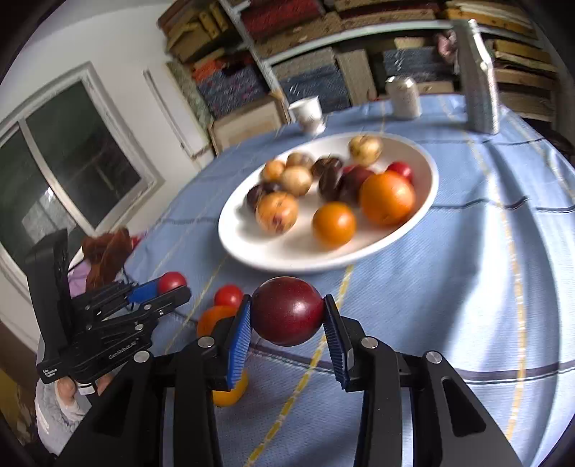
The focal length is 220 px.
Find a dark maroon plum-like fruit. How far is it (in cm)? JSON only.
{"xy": [286, 311], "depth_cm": 10.9}
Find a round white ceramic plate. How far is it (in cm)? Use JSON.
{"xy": [292, 252], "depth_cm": 21.3}
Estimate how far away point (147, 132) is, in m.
1.111
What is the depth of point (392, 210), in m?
0.160
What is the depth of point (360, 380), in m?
0.064
